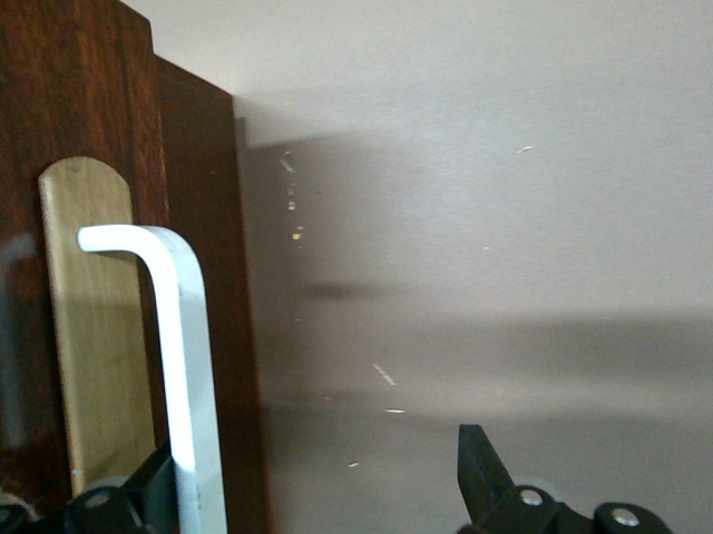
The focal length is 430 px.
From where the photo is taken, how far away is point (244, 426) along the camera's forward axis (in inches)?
10.59

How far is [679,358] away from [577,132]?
12.3 cm

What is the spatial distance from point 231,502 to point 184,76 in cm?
24.1

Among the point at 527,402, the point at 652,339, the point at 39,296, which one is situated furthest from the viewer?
the point at 527,402

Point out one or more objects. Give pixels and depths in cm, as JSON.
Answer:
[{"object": "handle", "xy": [184, 367], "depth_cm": 12.0}]

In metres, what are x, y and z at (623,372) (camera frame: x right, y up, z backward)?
(0.135, -0.051, -0.219)

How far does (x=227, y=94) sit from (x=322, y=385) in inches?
7.61

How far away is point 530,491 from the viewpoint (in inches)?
4.08

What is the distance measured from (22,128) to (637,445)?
29.0cm

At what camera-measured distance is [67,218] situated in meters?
0.129

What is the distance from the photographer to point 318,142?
260 millimetres

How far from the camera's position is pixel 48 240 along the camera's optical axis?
0.414 ft

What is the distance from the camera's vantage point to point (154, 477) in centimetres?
11.7

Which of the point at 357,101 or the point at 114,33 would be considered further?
the point at 357,101

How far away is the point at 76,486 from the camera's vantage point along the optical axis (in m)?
0.129

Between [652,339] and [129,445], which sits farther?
[652,339]

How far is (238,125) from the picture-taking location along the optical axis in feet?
0.903

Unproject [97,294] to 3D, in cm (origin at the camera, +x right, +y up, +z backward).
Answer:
(-8.3, -0.7, -13.6)
